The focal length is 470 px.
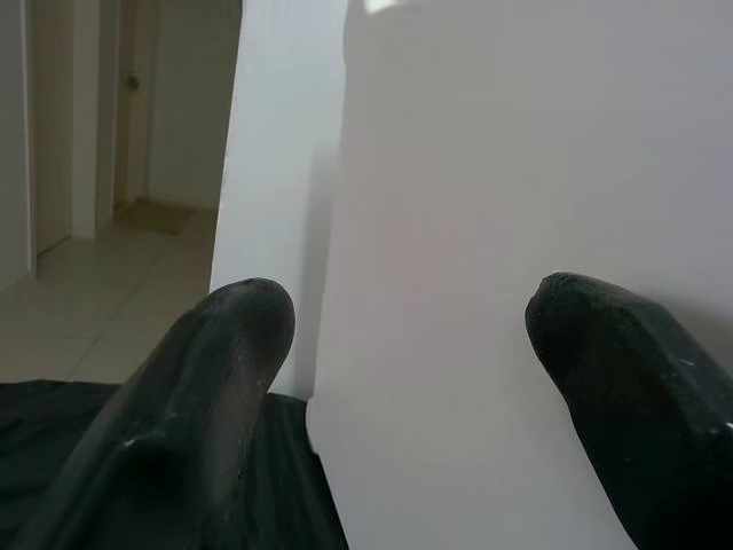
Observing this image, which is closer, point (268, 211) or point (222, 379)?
point (222, 379)

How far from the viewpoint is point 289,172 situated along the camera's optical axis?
1.413 feet

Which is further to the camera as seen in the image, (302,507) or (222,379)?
(302,507)

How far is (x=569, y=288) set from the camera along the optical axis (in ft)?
0.287

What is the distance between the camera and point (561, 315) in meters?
0.088

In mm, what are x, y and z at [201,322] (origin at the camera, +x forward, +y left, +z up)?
(71, 26, -8)

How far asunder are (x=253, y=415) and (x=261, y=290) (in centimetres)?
2.3

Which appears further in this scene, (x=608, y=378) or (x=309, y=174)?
(x=309, y=174)

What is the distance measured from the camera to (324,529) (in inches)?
13.65

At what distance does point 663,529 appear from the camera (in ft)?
0.207

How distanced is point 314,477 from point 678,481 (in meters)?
0.380

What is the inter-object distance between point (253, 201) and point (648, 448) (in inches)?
16.10

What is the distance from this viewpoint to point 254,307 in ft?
0.272

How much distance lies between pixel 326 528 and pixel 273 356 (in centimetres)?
31.5

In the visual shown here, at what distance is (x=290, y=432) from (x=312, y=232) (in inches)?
7.73

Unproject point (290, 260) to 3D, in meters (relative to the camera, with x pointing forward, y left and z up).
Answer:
(0.461, 0.080, 0.010)

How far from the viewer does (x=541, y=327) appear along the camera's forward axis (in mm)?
97

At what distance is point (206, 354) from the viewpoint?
0.215 ft

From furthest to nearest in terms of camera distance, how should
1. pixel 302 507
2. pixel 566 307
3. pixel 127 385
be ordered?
pixel 302 507
pixel 566 307
pixel 127 385

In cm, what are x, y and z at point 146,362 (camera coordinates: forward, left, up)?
(6.4, 3.1, -1.3)

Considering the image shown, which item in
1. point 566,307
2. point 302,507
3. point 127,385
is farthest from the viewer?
point 302,507

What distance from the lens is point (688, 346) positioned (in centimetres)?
6.5
